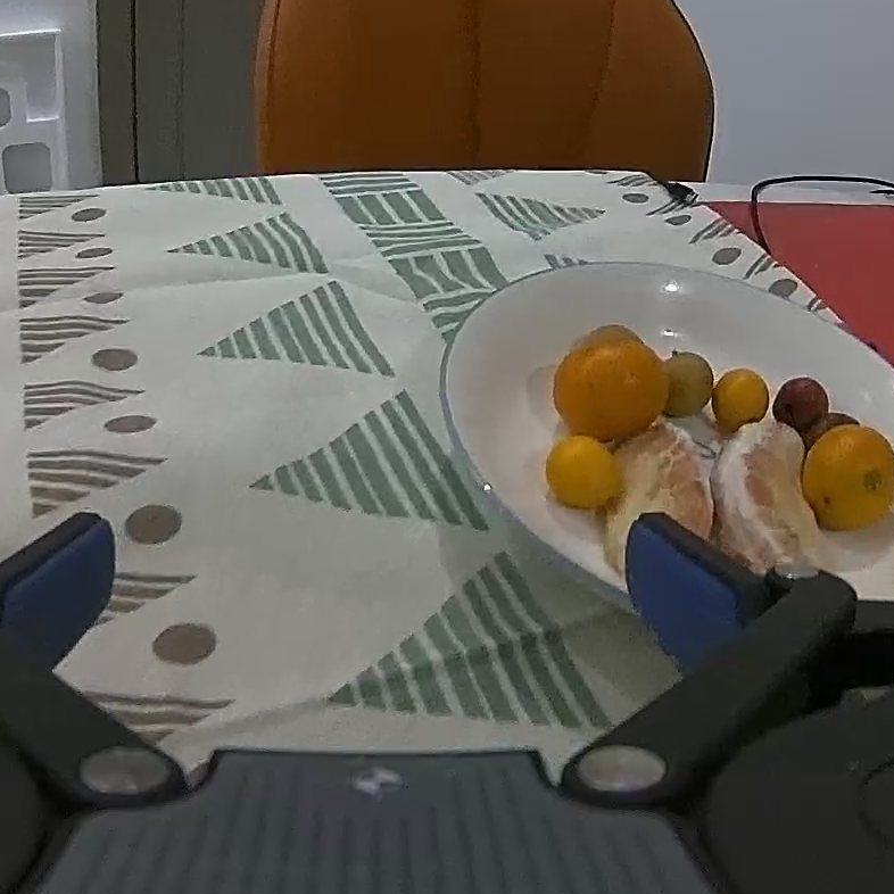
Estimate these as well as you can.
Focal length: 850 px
how far is it the small orange fruit seen at (581, 468) to the white plate seen at (505, 355)
Report lengths in cm. Reply in plain English. Just about 6.2 centimeters.
Can you estimate how wide the small orange fruit seen at (581, 468) actually is? Report lengths in cm. Reply in plain English. Approximately 2.4 centimeters.
What's the range from the camera to the small orange fruit seen at (581, 468)? Report lengths in cm. Reply in plain English. Close to 27.9 centimeters.
